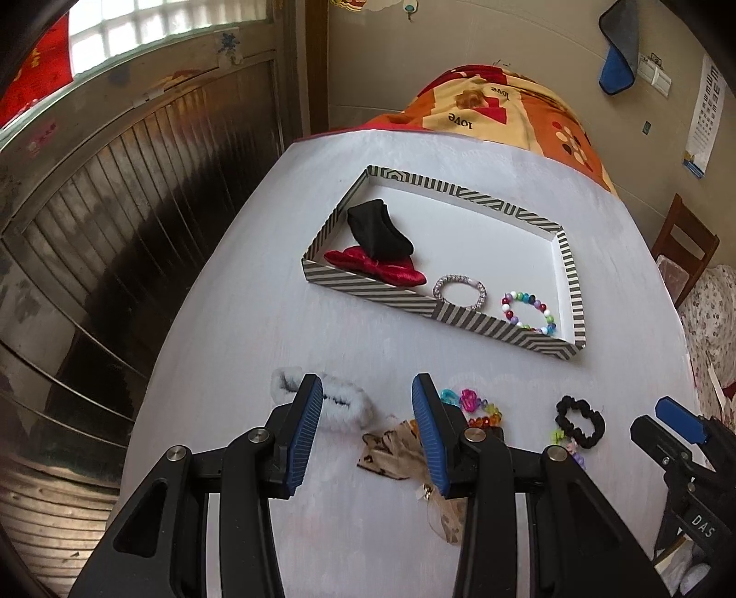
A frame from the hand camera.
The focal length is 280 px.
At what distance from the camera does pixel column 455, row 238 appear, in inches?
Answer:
Roughly 14.5 inches.
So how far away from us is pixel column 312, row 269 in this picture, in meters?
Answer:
Roughly 0.294 meters.
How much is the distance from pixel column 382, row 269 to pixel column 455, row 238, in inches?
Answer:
Roughly 5.7 inches.
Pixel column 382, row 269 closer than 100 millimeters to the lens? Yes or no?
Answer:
No.
